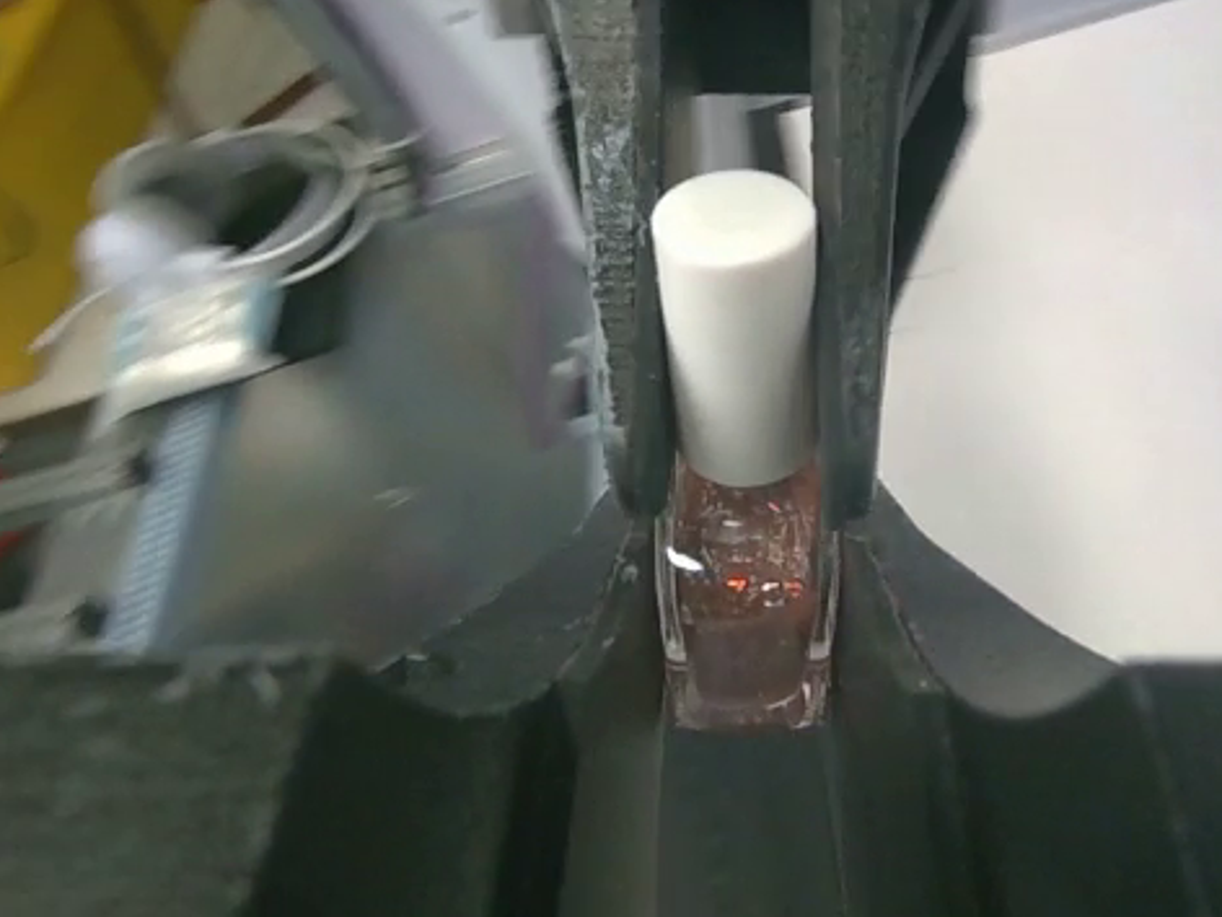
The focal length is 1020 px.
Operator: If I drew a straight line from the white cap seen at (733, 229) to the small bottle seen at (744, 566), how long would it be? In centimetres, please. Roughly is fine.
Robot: My estimate is 4 centimetres.
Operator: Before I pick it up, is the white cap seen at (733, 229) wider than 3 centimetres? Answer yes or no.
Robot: No
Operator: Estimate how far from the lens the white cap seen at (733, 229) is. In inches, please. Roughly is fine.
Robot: Approximately 4 inches.
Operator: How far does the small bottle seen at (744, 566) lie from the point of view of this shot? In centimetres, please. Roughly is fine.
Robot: It's 11 centimetres away.
